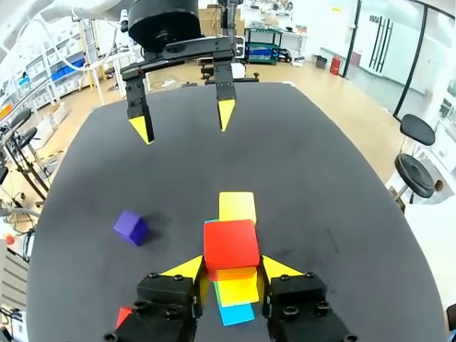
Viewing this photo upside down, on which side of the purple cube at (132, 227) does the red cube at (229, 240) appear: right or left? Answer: left
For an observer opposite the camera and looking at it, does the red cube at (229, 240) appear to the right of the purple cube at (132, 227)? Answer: no
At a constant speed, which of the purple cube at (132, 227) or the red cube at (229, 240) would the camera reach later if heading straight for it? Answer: the purple cube
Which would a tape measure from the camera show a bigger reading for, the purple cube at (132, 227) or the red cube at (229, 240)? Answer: the purple cube
